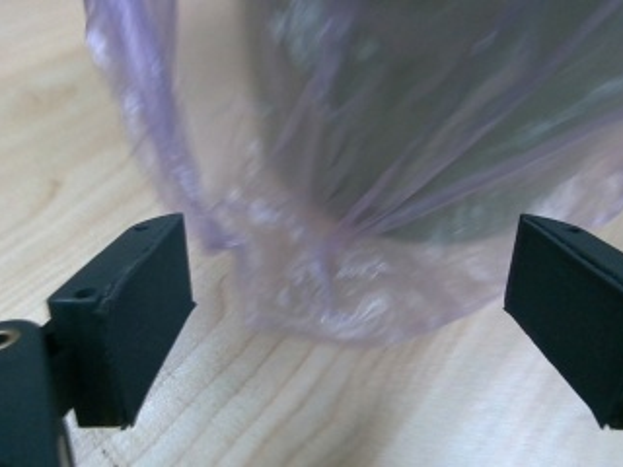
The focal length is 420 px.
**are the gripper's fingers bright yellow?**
no, they're dark, close to black.

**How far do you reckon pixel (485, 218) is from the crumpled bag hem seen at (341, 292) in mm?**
80

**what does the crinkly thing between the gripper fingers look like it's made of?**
it looks like thin, see-through plastic with a purplish tint.

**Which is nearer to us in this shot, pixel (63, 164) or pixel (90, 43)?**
pixel (63, 164)

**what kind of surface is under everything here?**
a light wood-grain surface

